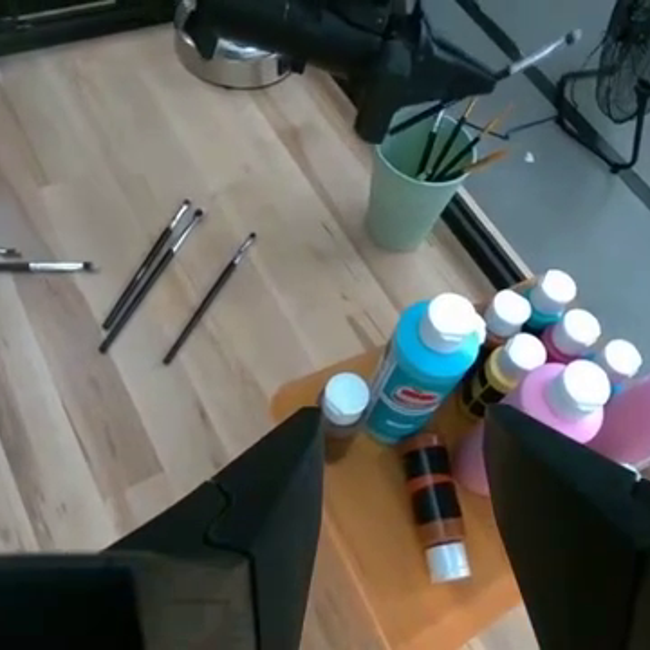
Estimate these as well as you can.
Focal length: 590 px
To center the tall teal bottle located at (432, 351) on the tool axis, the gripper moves 30 millimetres to the right and 74 millimetres down.
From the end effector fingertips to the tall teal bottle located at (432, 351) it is 222 millimetres.
